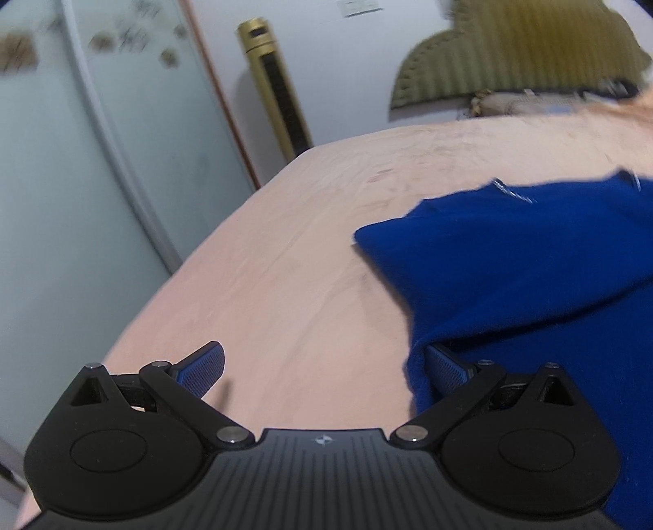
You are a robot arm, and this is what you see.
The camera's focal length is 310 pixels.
> Estimate how far point column 415, row 365 lies from point column 403, row 138 in the physical scene. Reply in plain English.
The Euclidean distance from point column 403, row 138 to point column 415, row 365 measures 516 mm.
> Range to point column 135, row 226? Reply in plain English.
From the lens, point column 135, row 226 is about 697 mm away.
> What's the distance from my viewpoint to point column 439, row 192? Reply in plain English.
The distance from the camera to point column 439, row 192 comes out to 303 mm.
> What's the range from the camera to point column 260, row 66? Reply in plain English.
Along the camera's viewing axis, point column 260, row 66 is 946 mm out.
> Estimate the true distance between point column 260, row 66 and point column 135, row 226. Reply in plain English.
The actual distance between point column 260, row 66 and point column 135, row 226 is close to 741 mm.
> Judging by depth only, is point column 387, row 262 nearer to the viewer than point column 415, row 365?
nope
> How much distance separates the camera from point column 403, row 138? Reply in plain English.
From the viewpoint of this photo, point column 403, row 138 is 541 mm away.
